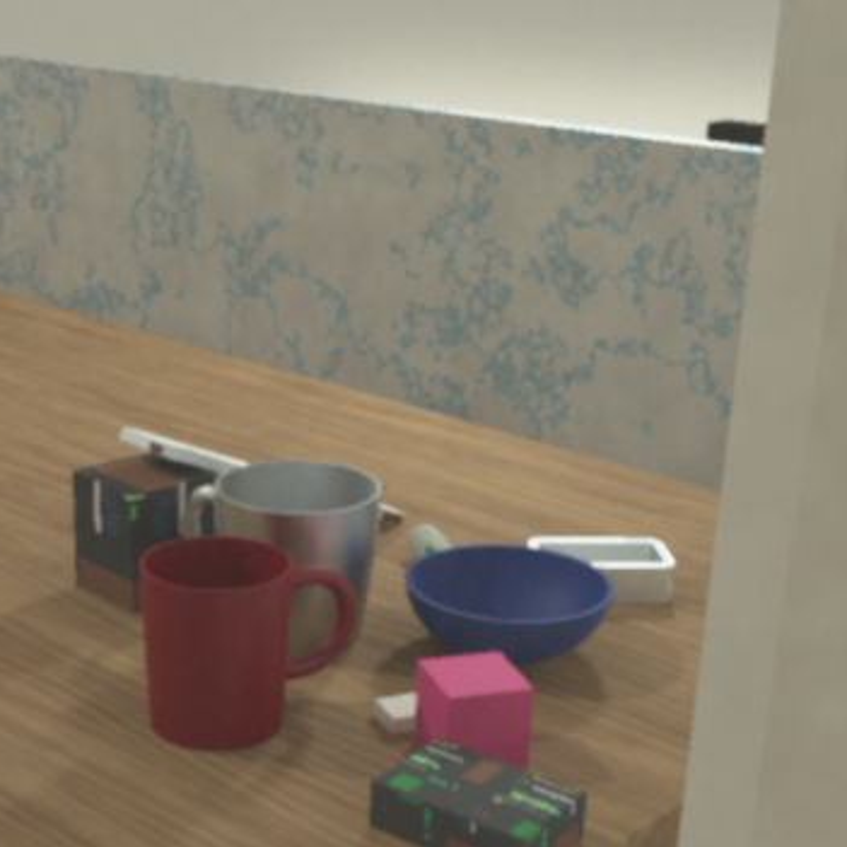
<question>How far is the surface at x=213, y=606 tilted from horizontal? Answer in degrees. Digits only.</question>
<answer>89</answer>
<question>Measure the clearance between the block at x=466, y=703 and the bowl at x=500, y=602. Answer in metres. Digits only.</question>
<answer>0.044</answer>
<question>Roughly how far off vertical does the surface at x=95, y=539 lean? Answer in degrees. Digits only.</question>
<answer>0</answer>
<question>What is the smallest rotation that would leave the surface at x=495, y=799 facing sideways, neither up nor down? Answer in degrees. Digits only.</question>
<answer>90</answer>
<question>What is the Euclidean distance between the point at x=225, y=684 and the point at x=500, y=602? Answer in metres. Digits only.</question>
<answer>0.229</answer>
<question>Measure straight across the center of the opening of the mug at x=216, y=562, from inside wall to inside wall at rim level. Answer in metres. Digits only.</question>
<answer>0.071</answer>
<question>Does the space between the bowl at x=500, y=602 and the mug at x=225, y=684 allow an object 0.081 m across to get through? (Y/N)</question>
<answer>N</answer>
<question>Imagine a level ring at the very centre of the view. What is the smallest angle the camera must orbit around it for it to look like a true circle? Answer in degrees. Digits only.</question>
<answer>74</answer>
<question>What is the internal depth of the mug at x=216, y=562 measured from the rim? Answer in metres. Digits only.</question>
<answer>0.082</answer>
